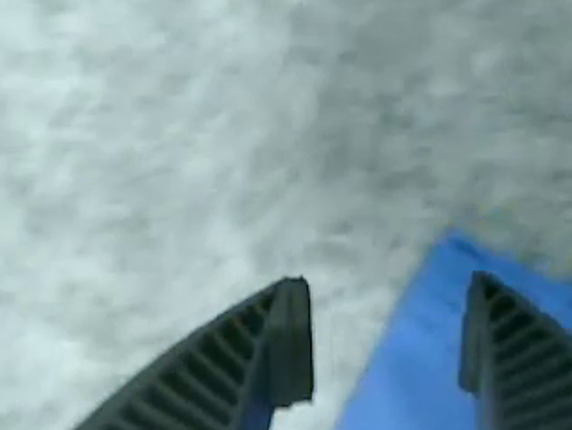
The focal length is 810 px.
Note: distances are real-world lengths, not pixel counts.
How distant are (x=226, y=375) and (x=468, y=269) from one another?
2.33 inches

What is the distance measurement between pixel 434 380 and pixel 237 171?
5.5 cm

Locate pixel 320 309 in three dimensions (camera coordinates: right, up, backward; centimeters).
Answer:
(0.6, -1.8, -15.3)

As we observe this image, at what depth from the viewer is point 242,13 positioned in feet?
0.469

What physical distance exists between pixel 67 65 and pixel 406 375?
0.277ft

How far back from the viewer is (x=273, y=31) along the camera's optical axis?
0.470 feet

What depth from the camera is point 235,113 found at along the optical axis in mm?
146

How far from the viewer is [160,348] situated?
0.156m

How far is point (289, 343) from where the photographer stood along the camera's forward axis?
11.8cm

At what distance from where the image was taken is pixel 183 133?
148 millimetres

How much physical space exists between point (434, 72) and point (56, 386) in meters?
0.091

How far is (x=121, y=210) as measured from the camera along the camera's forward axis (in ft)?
0.495

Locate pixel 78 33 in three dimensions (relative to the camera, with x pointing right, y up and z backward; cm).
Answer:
(-3.7, 3.2, -14.5)

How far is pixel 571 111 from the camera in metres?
0.142

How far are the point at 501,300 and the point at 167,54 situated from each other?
72mm

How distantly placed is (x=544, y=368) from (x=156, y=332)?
0.076 metres

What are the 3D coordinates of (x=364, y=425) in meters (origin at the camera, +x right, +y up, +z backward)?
(0.015, -0.040, -0.157)

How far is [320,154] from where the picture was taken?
14.7 cm
